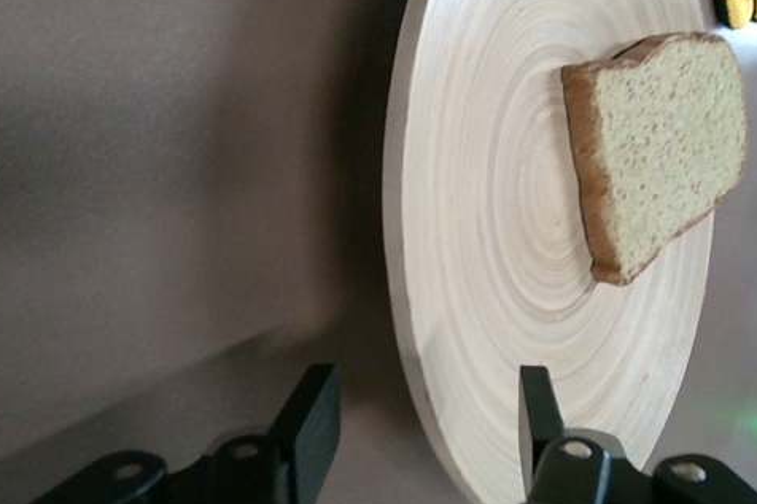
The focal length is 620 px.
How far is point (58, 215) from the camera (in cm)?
13.9
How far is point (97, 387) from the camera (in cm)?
14.6
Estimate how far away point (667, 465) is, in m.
0.113
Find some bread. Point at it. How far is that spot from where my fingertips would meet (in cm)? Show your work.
Where the fingertips would meet: at (427, 421), depth: about 16.4 cm
Bread: at (657, 124), depth: about 33.0 cm
Ahead = object depth - fingertip depth = 33.0 - 16.4 = 16.6 cm
Right of the fingertips: about 11.3 cm
Down from the fingertips: about -9.6 cm
Distance = sqrt(ahead^2 + right^2 + down^2) = sqrt(16.6^2 + 11.3^2 + (-9.6)^2) = 22.3 cm
